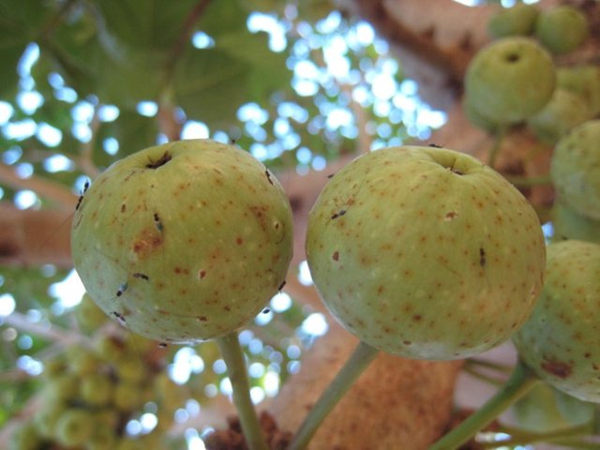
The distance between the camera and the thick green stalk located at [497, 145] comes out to 231 mm.
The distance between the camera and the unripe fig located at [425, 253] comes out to 148 mm.
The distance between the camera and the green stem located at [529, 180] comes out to 217 mm.
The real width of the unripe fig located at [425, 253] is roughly 37 mm.
